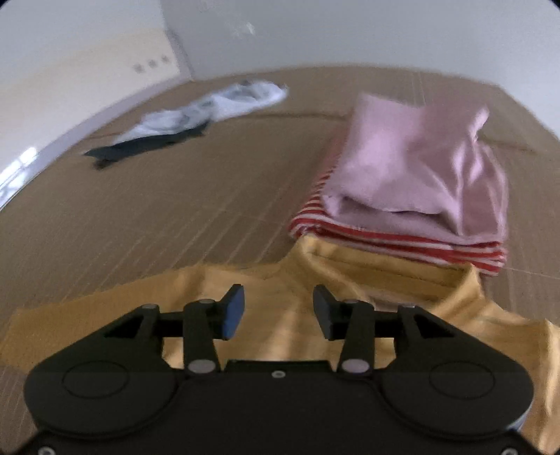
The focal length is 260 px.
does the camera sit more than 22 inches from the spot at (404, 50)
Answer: yes
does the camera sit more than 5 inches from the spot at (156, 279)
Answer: yes
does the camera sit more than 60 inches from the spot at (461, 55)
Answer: no
